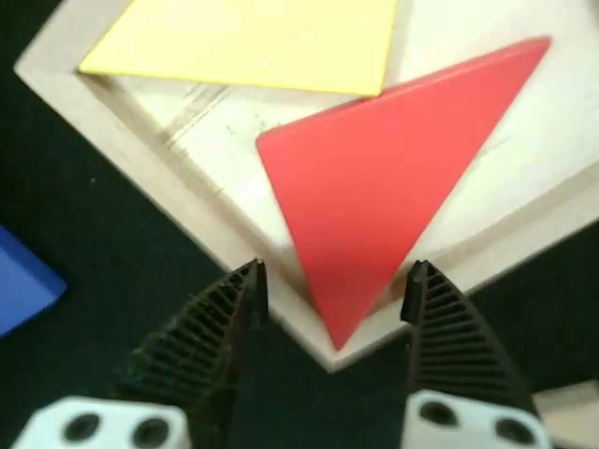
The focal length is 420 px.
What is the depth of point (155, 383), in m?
0.084
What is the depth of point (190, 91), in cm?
10.8
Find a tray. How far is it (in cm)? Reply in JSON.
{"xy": [140, 122], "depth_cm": 11.2}
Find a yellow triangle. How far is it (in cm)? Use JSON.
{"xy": [252, 43], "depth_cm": 9.8}
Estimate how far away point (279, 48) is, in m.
0.099
